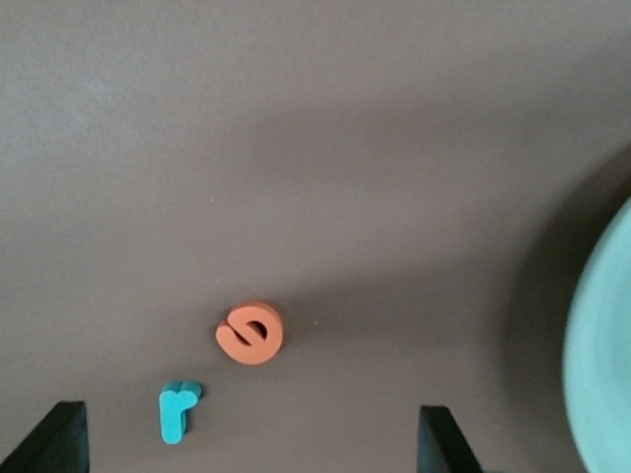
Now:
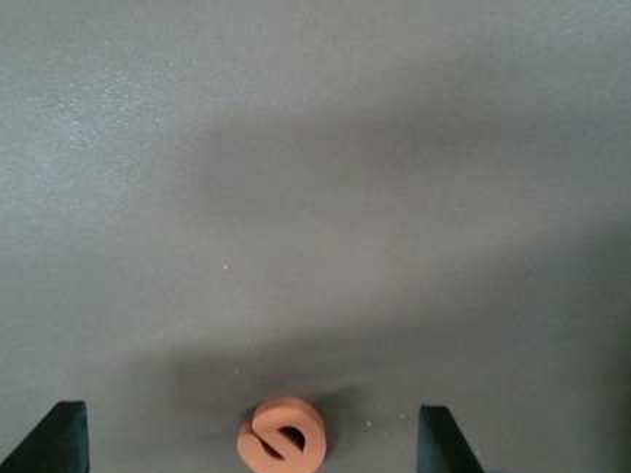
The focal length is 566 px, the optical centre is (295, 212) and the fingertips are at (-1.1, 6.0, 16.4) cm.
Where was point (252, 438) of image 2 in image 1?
[227, 329]
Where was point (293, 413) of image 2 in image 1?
[259, 312]
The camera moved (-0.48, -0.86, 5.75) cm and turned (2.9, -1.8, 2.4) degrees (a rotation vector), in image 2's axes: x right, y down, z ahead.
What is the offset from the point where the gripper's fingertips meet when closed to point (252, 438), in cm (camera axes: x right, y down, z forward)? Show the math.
Same point in image 1: (227, 329)
Lens distortion: small
With the camera's turn undone = (227, 329) rotated by (-2.9, 1.8, -2.4) degrees = (250, 361)
Disparity in y = 361 - 438 = -77 px
Pixels from centre = 361 - 212 = 149 px
Depth = (focal length * move down - pixels from centre * move ahead) / disparity = (566 * (-0.86) - 149 * 5.75) / (-77) = (-486.76 - 856.75) / (-77) = -1343.51 / (-77) = 17.4 cm
Right of the camera = (x - centre x) * depth / focal length = (252 - 295) * 17.4 / 566 = -1.3 cm
Down from the camera = (y - centre y) * depth / focal length = (438 - 212) * 17.4 / 566 = 6.9 cm
Offset = (right, down, depth) - fingertips = (-1.3, 6.9, 17.4) - (-1.1, 6.0, 16.4) = (-0.2, 0.9, 1.0) cm
Between the fingers? maybe
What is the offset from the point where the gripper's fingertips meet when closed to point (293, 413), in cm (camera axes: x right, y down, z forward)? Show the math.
Same point in image 1: (259, 312)
Lens distortion: small
With the camera's turn undone = (259, 312) rotated by (-2.9, 1.8, -2.4) degrees = (281, 343)
Disparity in y = 343 - 413 = -70 px
Pixels from centre = 343 - 212 = 131 px
Depth = (focal length * move down - pixels from centre * move ahead) / disparity = (566 * (-0.86) - 131 * 5.75) / (-70) = (-486.76 - 753.25) / (-70) = -1240.01 / (-70) = 17.7 cm
Right of the camera = (x - centre x) * depth / focal length = (293 - 295) * 17.7 / 566 = -0.1 cm
Down from the camera = (y - centre y) * depth / focal length = (413 - 212) * 17.7 / 566 = 6.3 cm
Offset = (right, down, depth) - fingertips = (-0.1, 6.3, 17.7) - (-1.1, 6.0, 16.4) = (1.0, 0.3, 1.3) cm
Between the fingers? maybe
